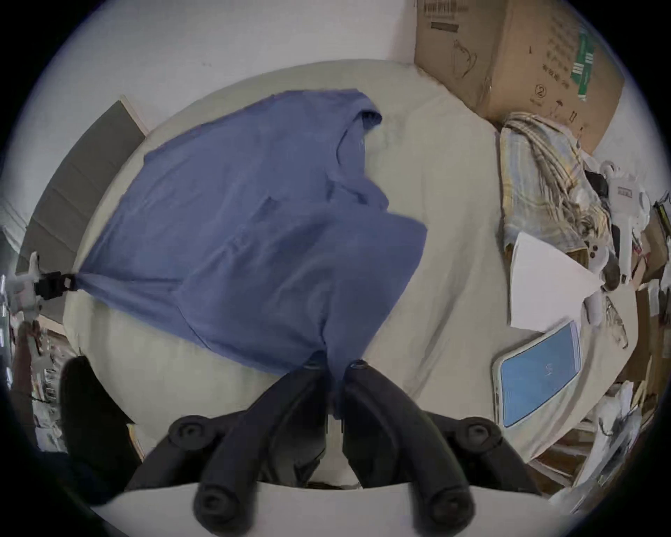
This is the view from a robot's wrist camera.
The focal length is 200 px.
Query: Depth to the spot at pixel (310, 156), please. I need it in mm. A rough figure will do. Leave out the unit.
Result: 220
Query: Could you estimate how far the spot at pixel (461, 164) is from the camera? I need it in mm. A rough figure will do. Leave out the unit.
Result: 210
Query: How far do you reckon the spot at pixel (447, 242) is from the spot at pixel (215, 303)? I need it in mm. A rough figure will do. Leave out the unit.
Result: 225
